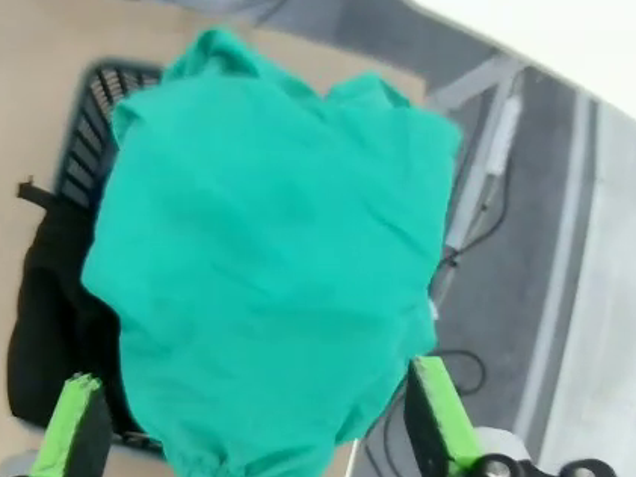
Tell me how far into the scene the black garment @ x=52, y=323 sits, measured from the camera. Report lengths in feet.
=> 1.1
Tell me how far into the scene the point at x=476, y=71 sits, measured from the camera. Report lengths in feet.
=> 3.2
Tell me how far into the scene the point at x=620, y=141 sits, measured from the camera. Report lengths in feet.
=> 5.2
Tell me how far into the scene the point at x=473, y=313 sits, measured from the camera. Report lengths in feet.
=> 5.3
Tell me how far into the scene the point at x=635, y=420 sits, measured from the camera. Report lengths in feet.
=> 4.1
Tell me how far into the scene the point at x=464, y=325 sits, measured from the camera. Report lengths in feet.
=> 5.2
